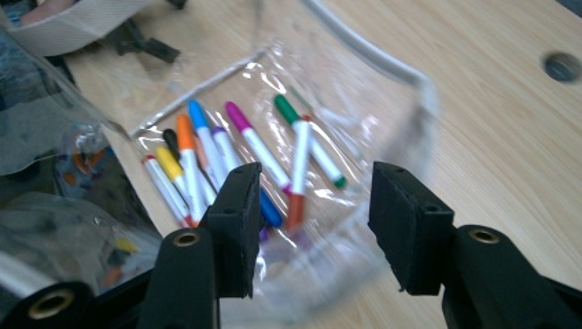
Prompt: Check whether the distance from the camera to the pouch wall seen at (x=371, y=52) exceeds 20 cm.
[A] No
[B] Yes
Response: A

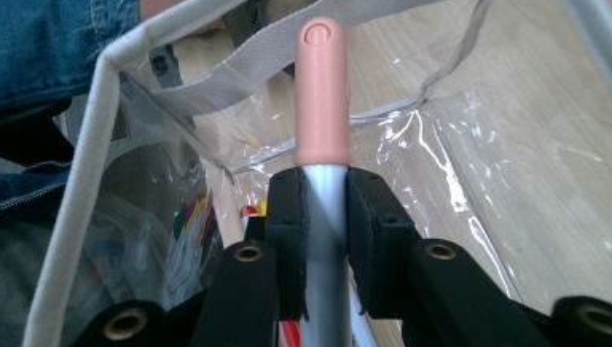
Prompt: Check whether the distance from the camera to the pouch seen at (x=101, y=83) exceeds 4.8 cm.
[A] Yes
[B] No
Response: A

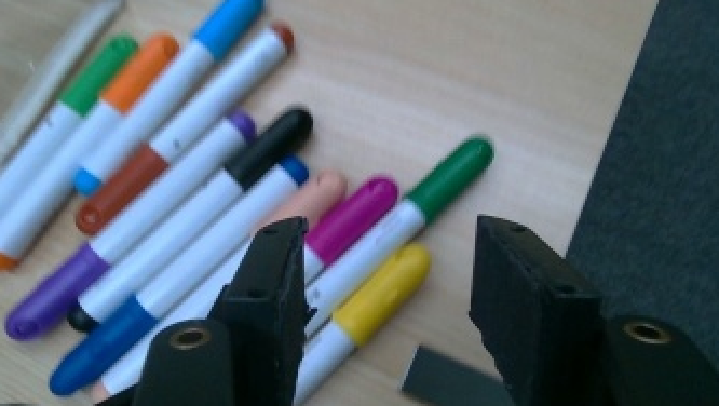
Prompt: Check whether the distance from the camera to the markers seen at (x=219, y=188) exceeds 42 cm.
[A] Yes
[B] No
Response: B

